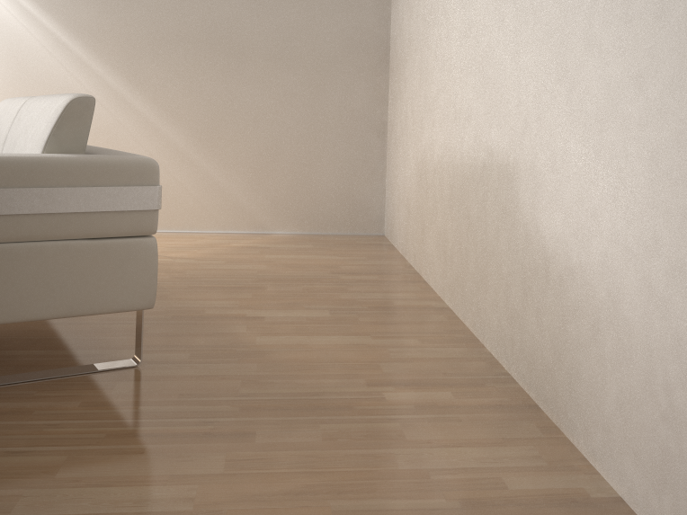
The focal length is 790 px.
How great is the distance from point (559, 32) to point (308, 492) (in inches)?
44.7

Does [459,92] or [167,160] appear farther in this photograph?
[167,160]

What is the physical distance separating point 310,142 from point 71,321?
2298 millimetres

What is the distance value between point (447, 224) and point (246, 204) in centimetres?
197

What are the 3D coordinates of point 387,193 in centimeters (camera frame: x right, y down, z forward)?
(26, -38, 474)

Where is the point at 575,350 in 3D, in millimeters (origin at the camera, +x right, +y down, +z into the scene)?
(505, 201, 1756)

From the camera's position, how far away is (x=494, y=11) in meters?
2.35

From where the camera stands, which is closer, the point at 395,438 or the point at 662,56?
the point at 662,56

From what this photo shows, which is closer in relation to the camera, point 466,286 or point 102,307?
point 102,307

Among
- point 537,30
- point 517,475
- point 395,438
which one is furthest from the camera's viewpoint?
point 537,30

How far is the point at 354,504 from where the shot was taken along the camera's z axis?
1506 millimetres

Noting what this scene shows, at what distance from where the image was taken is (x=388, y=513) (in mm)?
1475

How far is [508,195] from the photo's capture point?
2.23 meters

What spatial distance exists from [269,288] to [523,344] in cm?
140

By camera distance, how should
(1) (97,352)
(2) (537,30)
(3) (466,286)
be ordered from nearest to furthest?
(2) (537,30) → (1) (97,352) → (3) (466,286)

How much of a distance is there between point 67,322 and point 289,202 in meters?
2.21

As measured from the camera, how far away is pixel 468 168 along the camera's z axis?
2695mm

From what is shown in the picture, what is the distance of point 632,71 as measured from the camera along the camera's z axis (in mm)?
1417

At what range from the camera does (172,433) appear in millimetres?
1807

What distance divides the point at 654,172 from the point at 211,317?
1.78 meters

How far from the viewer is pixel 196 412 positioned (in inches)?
76.1

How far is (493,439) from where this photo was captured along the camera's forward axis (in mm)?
1804

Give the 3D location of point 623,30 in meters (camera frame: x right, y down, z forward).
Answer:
(0.54, -0.43, 1.45)
